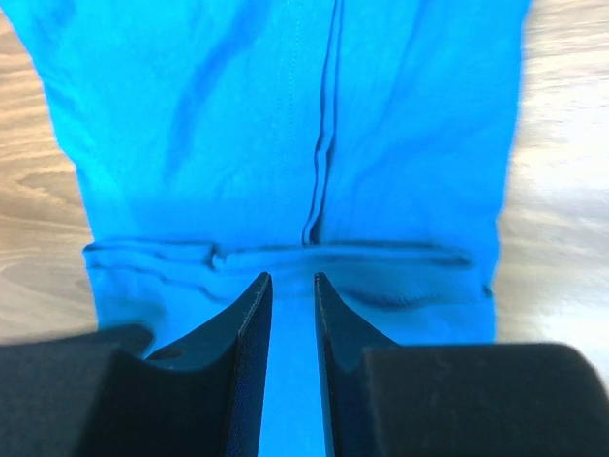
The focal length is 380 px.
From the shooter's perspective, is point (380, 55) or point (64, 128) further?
point (64, 128)

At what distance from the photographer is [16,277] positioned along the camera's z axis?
11.89 inches

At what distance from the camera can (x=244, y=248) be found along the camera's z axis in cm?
20.0

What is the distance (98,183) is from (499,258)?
0.744ft

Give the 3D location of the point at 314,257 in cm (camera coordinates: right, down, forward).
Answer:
(0.5, 1.3, 17.9)

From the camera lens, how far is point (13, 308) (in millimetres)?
312

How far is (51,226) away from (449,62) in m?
0.28

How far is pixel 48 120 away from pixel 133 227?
0.331ft

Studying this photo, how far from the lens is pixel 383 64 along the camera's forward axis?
0.16m

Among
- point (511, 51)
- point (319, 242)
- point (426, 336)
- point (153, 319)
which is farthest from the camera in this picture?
point (153, 319)

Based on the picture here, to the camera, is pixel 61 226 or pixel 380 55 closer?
pixel 380 55

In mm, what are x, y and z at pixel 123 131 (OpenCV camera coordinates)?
(-103, -56, 217)

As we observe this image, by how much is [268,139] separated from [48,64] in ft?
0.51

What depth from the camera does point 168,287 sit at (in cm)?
21.7

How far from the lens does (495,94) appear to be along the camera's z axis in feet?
0.47

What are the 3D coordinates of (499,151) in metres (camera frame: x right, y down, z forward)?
(0.075, -0.030, 0.146)

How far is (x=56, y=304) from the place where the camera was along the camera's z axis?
0.29 metres

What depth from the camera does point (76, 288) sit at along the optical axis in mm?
273

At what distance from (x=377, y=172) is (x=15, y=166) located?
0.27 meters

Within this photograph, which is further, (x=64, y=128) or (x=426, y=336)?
(x=64, y=128)

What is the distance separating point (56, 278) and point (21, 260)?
0.04 m

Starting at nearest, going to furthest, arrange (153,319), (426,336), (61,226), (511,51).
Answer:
(511,51)
(426,336)
(153,319)
(61,226)

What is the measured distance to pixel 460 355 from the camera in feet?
0.11
